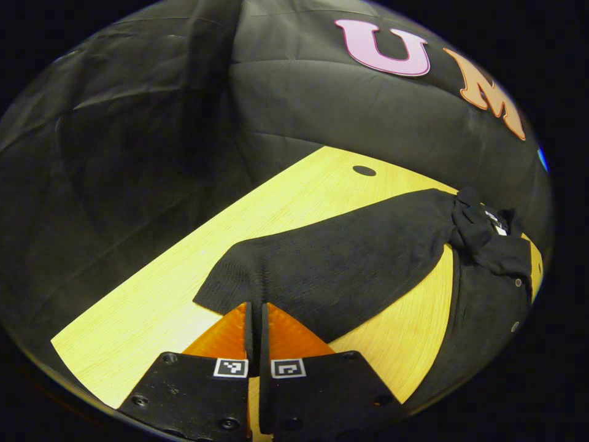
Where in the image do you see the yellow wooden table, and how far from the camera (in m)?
(163, 307), 0.112 m

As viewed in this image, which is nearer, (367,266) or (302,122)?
(367,266)

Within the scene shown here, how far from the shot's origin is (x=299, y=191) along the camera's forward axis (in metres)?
0.276

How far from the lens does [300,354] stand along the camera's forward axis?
7.1 cm

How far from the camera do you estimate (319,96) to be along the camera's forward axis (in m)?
0.464

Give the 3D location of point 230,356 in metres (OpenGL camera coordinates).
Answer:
(-0.025, -0.069, -0.063)

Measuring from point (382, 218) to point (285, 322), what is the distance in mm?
200

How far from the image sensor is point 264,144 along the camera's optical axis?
615mm

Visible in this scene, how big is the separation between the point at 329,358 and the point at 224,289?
0.105 m

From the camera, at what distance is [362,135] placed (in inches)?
19.37

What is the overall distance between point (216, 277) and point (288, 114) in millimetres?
580

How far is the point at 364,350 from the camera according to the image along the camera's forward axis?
4.27 inches

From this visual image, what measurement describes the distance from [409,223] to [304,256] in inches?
6.69

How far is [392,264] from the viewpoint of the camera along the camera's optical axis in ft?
0.588

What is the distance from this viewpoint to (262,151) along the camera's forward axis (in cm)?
63.5

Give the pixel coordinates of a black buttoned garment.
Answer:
(481, 307)

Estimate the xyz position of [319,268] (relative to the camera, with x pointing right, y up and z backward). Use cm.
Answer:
(2.4, -4.8, -16.8)

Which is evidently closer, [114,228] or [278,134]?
[114,228]

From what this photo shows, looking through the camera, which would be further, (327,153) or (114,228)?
(327,153)
